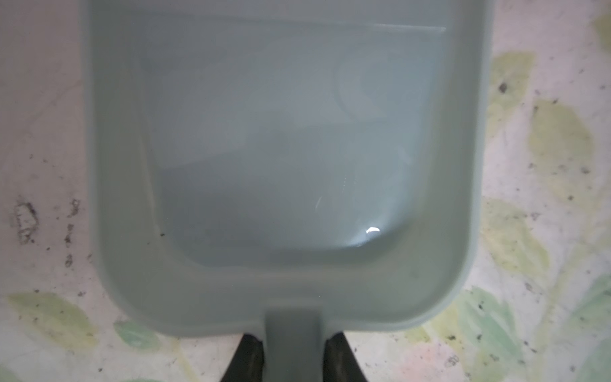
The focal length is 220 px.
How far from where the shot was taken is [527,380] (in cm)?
11.9

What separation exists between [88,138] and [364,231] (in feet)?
0.403

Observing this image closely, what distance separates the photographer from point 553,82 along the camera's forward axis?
0.319 feet

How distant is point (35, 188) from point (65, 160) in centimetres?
1.8

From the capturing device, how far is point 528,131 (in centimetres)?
10.0

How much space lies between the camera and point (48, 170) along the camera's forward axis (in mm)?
91

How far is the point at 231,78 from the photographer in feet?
0.286

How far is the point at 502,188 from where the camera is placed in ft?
0.338

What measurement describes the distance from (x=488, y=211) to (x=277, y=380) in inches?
4.20

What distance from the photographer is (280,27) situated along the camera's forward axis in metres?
0.086

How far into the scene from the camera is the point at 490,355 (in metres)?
0.116

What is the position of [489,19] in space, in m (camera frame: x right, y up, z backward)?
(0.073, 0.064, -0.092)

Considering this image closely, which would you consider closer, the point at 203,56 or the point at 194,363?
the point at 203,56

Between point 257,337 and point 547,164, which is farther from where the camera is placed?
point 547,164

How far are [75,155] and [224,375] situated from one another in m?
0.102

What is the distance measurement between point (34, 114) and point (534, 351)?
0.248 metres

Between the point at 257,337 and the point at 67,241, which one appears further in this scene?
the point at 67,241

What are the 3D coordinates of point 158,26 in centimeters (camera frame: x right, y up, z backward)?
(-5.7, 6.0, -8.3)

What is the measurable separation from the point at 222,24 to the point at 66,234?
0.109 metres

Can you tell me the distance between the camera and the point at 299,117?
0.091 m

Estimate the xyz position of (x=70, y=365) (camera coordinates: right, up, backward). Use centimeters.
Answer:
(-11.4, -8.0, -10.5)
